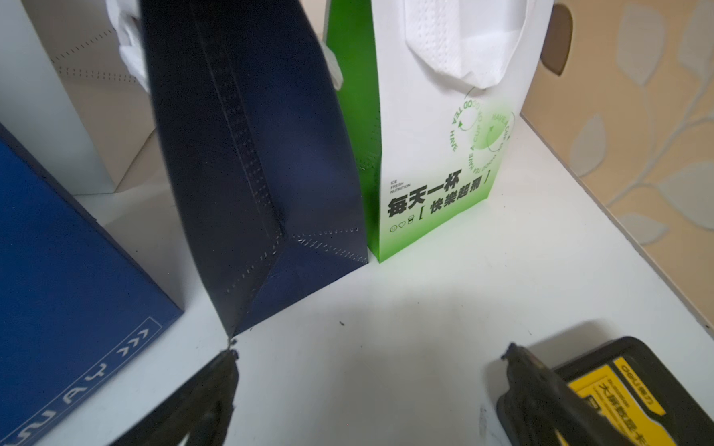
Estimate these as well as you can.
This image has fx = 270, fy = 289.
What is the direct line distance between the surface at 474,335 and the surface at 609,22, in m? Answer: Straight line: 0.286 m.
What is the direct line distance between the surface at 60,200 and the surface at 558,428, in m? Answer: Straight line: 0.174 m.
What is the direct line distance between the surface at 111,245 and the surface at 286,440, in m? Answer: Straight line: 0.120 m.
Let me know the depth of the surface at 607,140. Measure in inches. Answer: Somewhere near 9.7 in.
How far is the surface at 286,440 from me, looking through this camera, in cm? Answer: 14.4 cm from the camera.
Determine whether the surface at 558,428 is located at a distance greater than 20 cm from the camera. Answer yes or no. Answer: No
